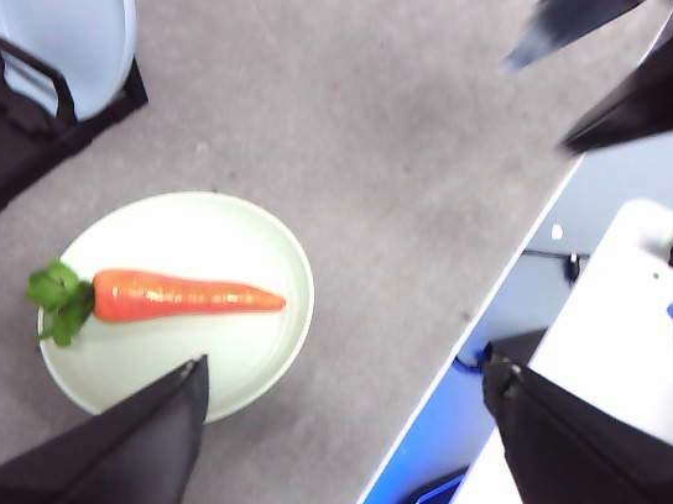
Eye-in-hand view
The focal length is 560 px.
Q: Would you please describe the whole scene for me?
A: A pale round plate holding an orange carrot with a green leafy top rests on a mottled grey-brown surface. A black object and a light blue item sit in the upper left corner, and dark gripper parts reach in from the edges. Beyond the surface's edge on the right, there are white and blue areas with some dark cables.
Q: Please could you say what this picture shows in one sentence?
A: It shows a carrot with a green top lying on a pale round plate on a greyish surface, with dark gripper parts around the edges of the view.
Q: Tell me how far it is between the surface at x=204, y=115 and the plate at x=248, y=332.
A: Around 24.4 cm
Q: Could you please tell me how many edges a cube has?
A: A cube has twelve edges.
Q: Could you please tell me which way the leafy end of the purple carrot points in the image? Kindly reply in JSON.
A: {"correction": "The carrot is orange, not purple.", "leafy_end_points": "left"}
